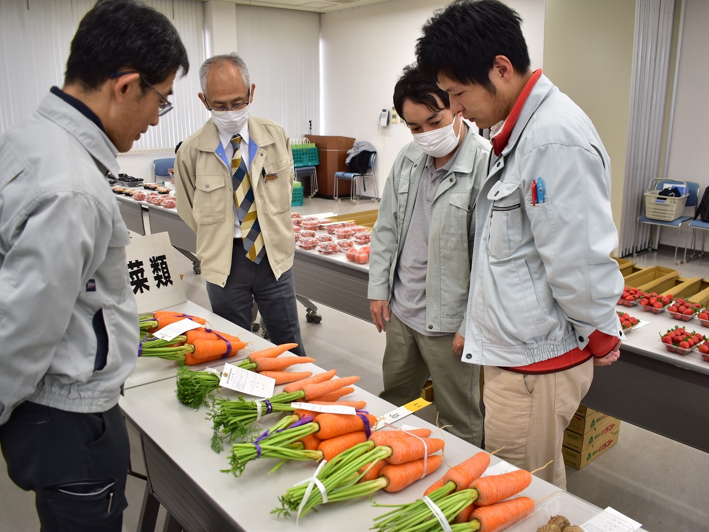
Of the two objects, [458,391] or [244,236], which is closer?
[458,391]

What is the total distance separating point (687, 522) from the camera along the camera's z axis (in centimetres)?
223

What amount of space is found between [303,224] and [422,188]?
206 cm

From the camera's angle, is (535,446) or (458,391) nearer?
(535,446)

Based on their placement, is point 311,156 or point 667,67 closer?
point 667,67

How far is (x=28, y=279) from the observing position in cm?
90

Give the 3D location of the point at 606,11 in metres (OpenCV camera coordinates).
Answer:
(2.54, -2.56, 5.49)

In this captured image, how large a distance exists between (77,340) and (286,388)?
0.70 metres

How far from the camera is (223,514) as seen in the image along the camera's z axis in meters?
1.18

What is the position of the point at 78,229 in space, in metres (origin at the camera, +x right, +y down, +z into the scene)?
(-0.48, -0.06, 0.92)

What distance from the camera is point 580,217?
4.00 feet

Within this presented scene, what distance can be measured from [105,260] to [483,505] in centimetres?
93

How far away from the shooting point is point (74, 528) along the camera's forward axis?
3.66 feet

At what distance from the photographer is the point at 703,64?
5875 millimetres

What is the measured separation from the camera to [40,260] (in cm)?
90

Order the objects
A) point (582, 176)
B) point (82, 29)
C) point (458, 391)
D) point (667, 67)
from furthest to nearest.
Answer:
point (667, 67) > point (458, 391) > point (582, 176) > point (82, 29)

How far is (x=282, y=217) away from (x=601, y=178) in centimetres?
154

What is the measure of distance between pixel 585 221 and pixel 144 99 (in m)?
0.98

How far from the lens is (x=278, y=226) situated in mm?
2426

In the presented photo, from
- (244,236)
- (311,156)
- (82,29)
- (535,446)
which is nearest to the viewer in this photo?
(82,29)

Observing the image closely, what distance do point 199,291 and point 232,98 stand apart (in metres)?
3.25

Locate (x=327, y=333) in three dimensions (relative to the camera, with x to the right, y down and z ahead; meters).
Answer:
(-0.21, 0.53, 4.27)

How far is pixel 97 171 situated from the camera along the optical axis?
990 mm
